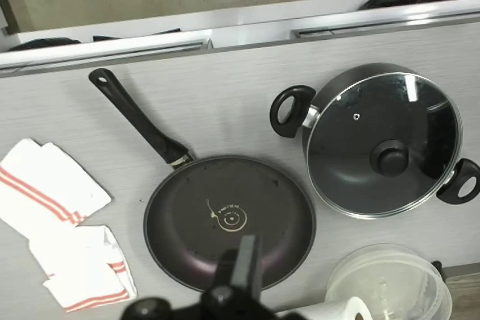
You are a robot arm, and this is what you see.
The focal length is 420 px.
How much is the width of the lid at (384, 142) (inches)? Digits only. 9.6
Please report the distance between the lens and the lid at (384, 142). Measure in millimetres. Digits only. 642
